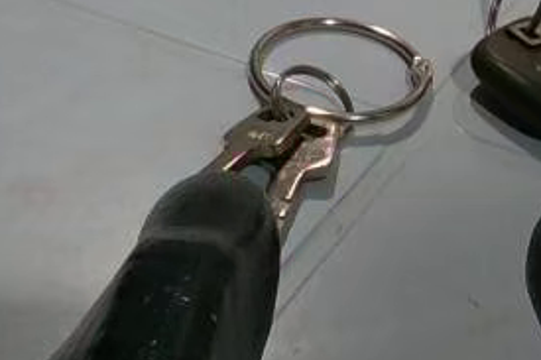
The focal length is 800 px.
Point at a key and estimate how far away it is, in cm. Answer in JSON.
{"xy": [266, 136], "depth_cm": 15.6}
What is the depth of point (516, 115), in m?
0.17
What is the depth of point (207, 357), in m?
0.07
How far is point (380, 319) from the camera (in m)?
0.13
